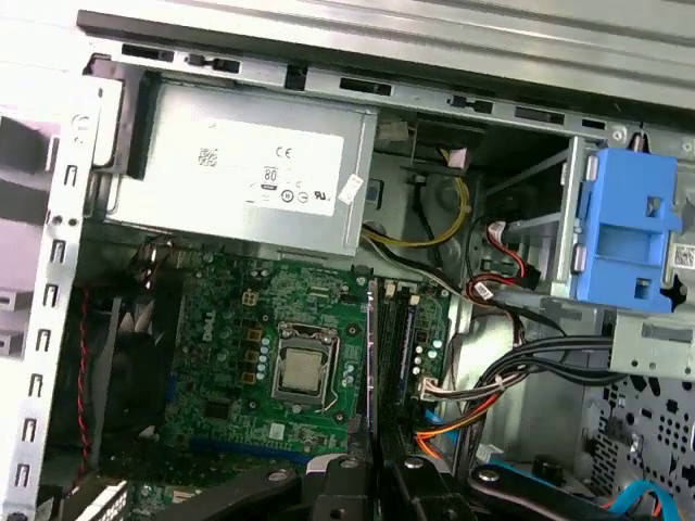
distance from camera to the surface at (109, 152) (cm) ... 21.3
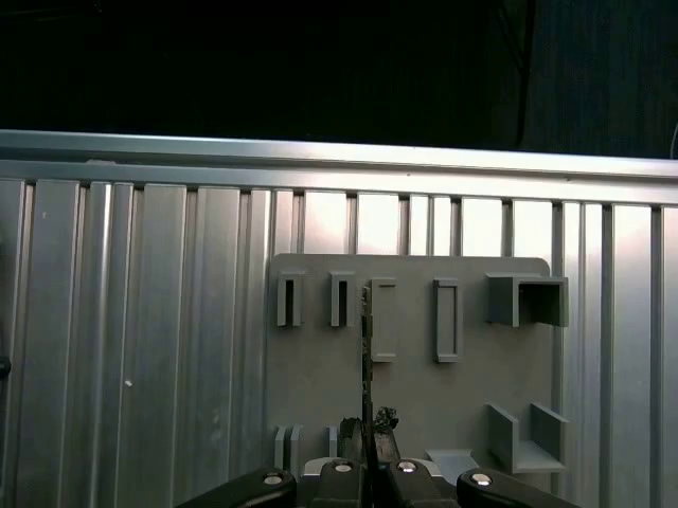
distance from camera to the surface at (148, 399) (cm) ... 30.3
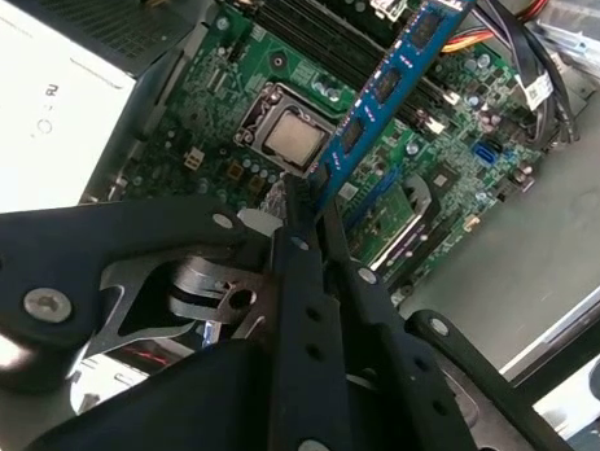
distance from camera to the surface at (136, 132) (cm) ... 36.9
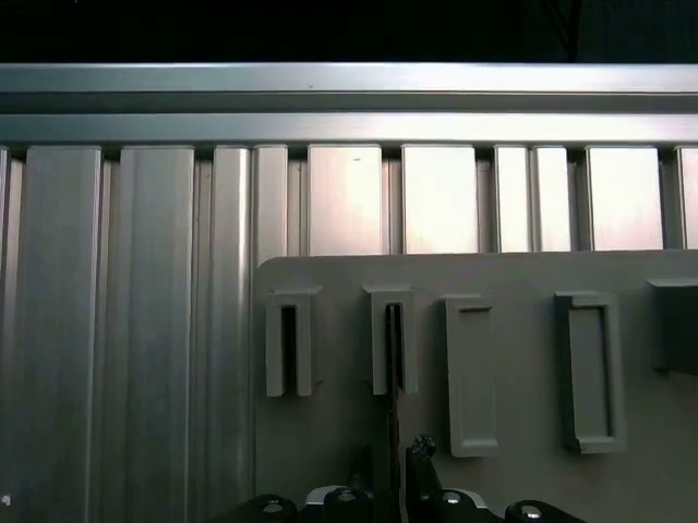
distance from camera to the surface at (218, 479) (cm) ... 17.0
